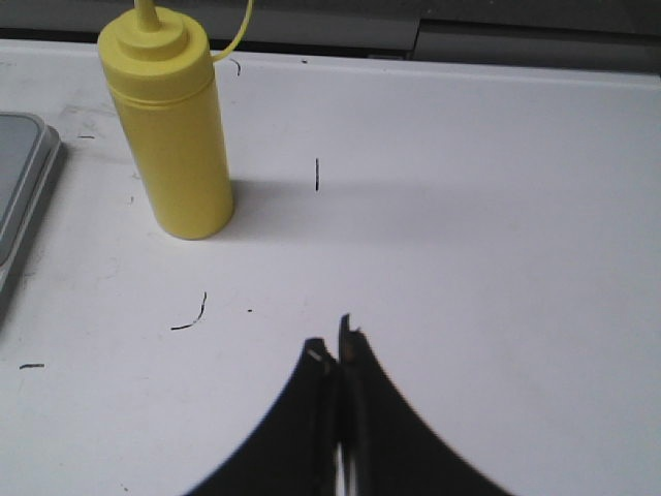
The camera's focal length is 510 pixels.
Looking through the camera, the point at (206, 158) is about 34 cm away.
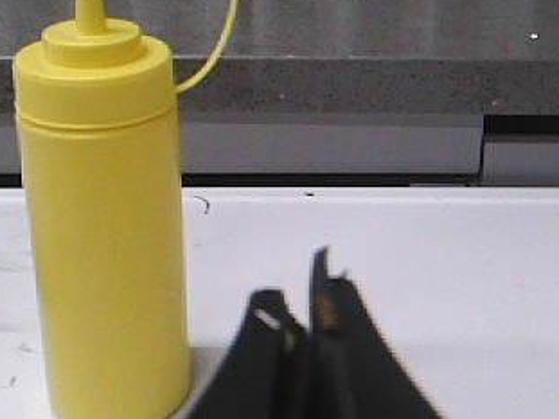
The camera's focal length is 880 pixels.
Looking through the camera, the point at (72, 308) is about 36 cm away.
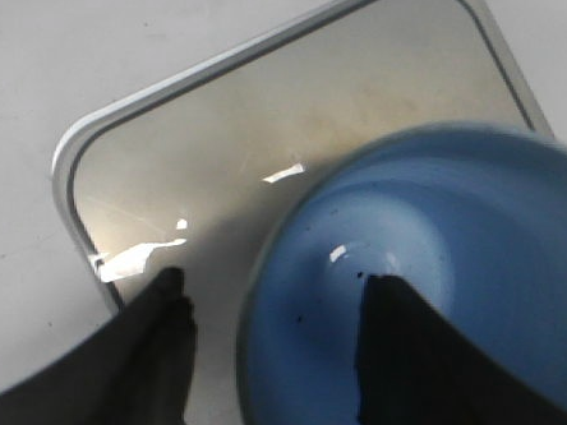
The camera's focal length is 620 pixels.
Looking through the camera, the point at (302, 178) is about 18 cm away.
